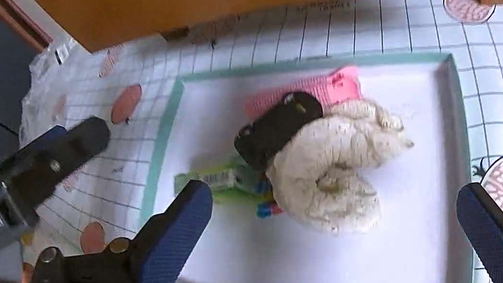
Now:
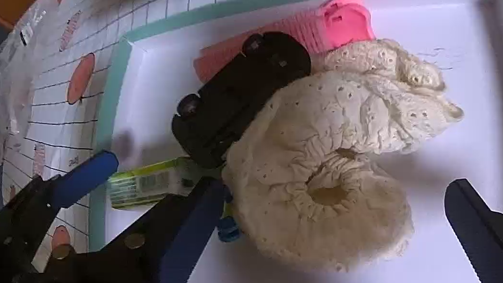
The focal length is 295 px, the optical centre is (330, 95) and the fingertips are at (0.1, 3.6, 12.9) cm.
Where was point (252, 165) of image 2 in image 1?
[286, 167]
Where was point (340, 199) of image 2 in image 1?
[336, 191]
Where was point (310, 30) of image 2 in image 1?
[323, 90]
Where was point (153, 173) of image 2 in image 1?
[215, 173]
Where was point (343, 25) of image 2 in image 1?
[344, 89]
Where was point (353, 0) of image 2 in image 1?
[351, 73]
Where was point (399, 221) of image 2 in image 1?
[372, 209]
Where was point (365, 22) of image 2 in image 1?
[357, 88]
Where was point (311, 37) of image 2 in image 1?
[323, 95]
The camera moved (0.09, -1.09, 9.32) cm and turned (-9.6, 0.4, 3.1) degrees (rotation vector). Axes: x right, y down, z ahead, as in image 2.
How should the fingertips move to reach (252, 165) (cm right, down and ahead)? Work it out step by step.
Match in image 1: (286, 167)
Lens distortion: small
Without the rotation = (286, 167) rotated by (9.6, -0.4, -3.1) degrees = (288, 119)
Parallax in y = 119 − 165 = -46 px
Pixels from centre = 119 − 95 = 24 px
Depth = (focal length × move down − pixels from centre × move ahead) ÷ parallax = (295 × (-1.09) − 24 × 9.32) ÷ (-46) = (-321.55 − 223.68) ÷ (-46) = -545.23 ÷ (-46) = 11.9 cm
Right of the camera ≈ -3.3 cm
Down from the camera ≈ 3.0 cm
Offset = (right, down, depth) − fingertips = (-3.3, 3.0, 11.9) − (0.1, 3.6, 12.9) = (-3.4, -0.6, -1.0) cm
Between the fingers? maybe
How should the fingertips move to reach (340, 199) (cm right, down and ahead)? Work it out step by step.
Match in image 1: (336, 191)
Lens distortion: small
Without the rotation = (336, 191) rotated by (9.6, -0.4, -3.1) degrees = (337, 138)
Parallax in y = 138 − 199 = -61 px
Pixels from centre = 138 − 95 = 43 px
Depth = (focal length × move down − pixels from centre × move ahead) ÷ parallax = (295 × (-1.09) − 43 × 9.32) ÷ (-61) = (-321.55 − 400.76) ÷ (-61) = -722.31 ÷ (-61) = 11.8 cm
Right of the camera ≈ 0.4 cm
Down from the camera ≈ 4.4 cm
Offset = (right, down, depth) − fingertips = (0.4, 4.4, 11.8) − (0.1, 3.6, 12.9) = (0.3, 0.8, -1.1) cm
Between the fingers? yes
